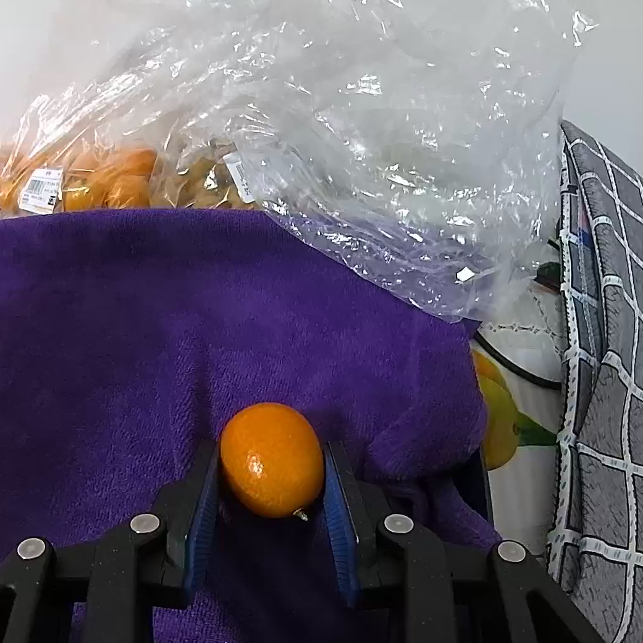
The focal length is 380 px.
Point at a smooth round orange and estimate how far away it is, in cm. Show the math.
Pixel: (268, 446)
Endpoints: (245, 408), (299, 510)
Size in pixels = √((299 - 245)² + (510 - 408)²) = 115 px
Physical size ≈ 3.4 cm
Distance = focal length · physical size / size in pixels = 380 · 3.4 / 115 = 11.2 cm
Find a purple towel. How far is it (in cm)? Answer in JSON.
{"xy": [100, 343], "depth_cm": 16.6}
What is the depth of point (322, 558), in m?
0.107
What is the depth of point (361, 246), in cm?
15.4
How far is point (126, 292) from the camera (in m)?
0.187
